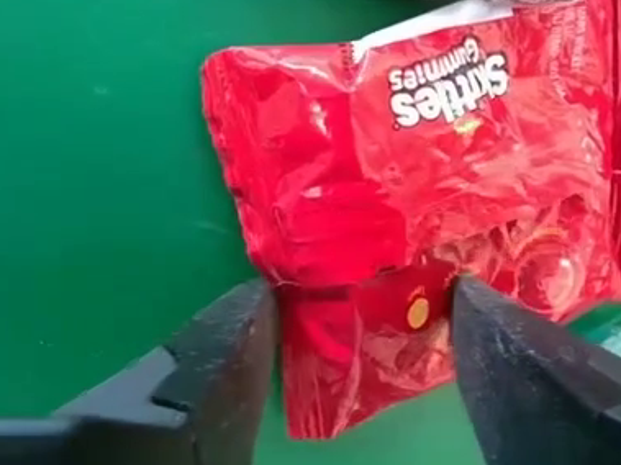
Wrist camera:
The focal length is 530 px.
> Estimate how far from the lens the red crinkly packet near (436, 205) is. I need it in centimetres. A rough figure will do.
Maybe 9 cm.
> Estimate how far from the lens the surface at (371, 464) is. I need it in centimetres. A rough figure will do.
Maybe 11 cm.
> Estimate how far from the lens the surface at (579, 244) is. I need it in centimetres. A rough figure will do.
Maybe 10 cm.
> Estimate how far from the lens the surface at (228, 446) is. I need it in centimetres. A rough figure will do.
Maybe 8 cm.
